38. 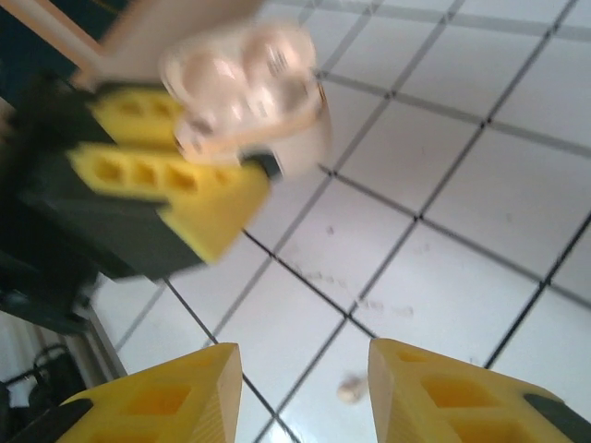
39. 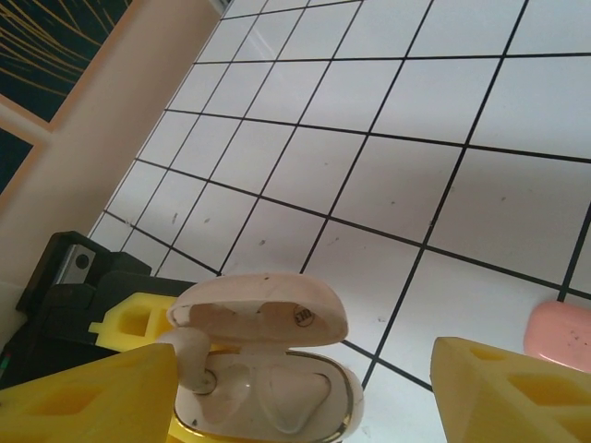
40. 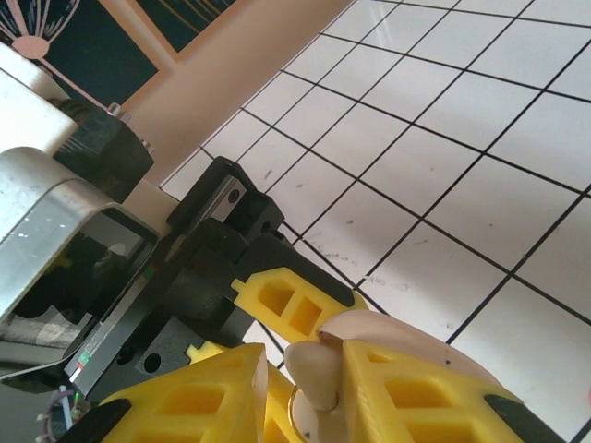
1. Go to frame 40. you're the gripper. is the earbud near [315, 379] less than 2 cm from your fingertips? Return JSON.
{"value": true}
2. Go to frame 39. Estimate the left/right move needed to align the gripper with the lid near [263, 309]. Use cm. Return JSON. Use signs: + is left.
{"left_cm": 1.1}
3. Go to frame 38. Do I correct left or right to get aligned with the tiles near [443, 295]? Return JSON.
{"value": "right"}
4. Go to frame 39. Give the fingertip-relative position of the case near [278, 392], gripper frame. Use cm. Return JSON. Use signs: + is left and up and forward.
{"left_cm": 0.7, "up_cm": -1.5, "forward_cm": 0.2}
